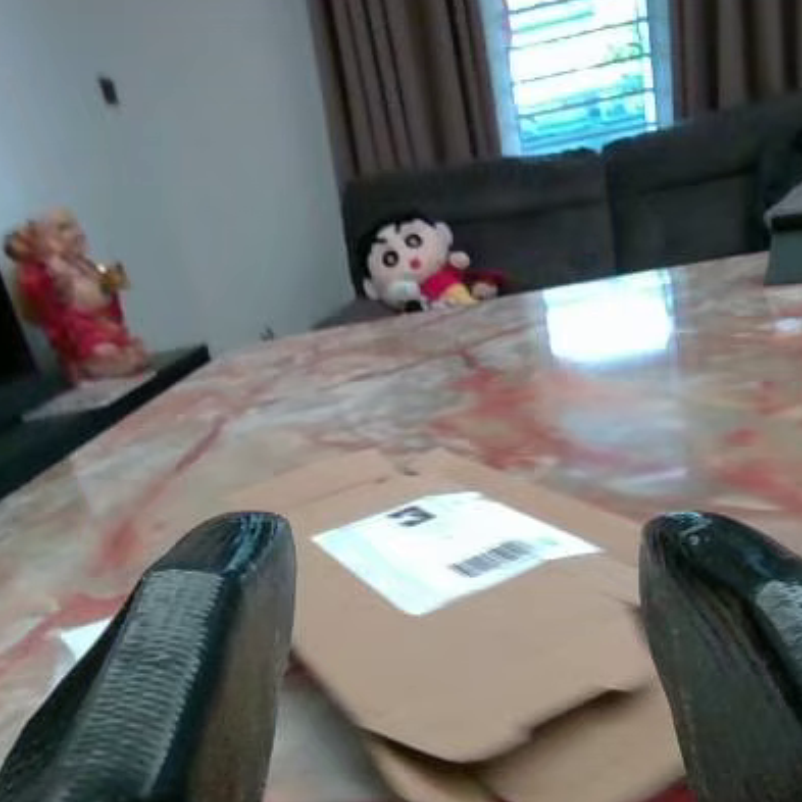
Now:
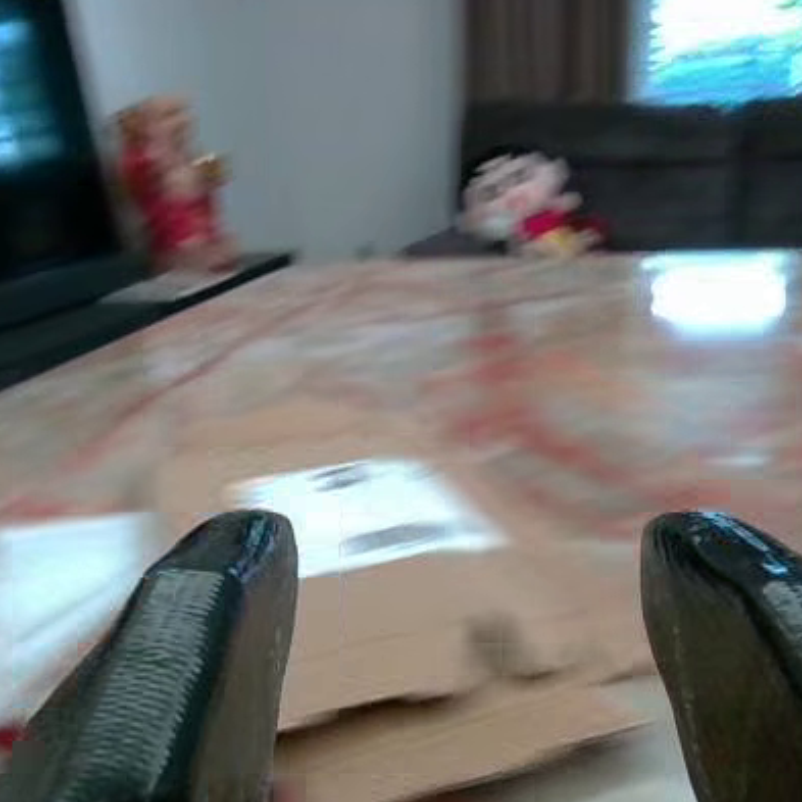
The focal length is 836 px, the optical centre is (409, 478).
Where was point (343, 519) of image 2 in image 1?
[440, 549]
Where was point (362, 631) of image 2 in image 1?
[523, 642]
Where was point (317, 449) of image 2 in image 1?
[371, 496]
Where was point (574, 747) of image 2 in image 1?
hidden
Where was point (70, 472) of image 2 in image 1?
[109, 567]
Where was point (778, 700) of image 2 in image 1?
on the gripper
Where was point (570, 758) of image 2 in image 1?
hidden
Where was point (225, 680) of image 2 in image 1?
on the gripper
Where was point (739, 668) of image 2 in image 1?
on the gripper
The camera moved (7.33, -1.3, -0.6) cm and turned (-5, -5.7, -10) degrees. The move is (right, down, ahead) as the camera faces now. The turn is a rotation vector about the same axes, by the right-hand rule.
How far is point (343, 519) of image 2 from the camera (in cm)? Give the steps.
In image 1: (440, 549)
Lens distortion: small
Corrected for the turn = (440, 549) rotated by (5, 5.7, 10) degrees = (517, 488)
Shift in x = 517 - 343 = 174 px
Pixels from centre = 517 - 409 = 108 px
Depth = (focal length * move right - pixels from centre * move ahead) / shift = (836 * 7.33 - 108 * (-0.6)) / 174 = (6127.88 - (-64.8)) / 174 = 6192.68 / 174 = 35.6 cm
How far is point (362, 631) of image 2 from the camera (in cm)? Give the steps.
In image 1: (523, 642)
Lens distortion: small
Corrected for the turn = (523, 642) rotated by (5, 5.7, 10) degrees = (582, 594)
Shift in x = 582 - 362 = 220 px
Pixels from centre = 582 - 409 = 173 px
Depth = (focal length * move right - pixels from centre * move ahead) / shift = (836 * 7.33 - 173 * (-0.6)) / 220 = (6127.88 - (-103.8)) / 220 = 6231.68 / 220 = 28.3 cm
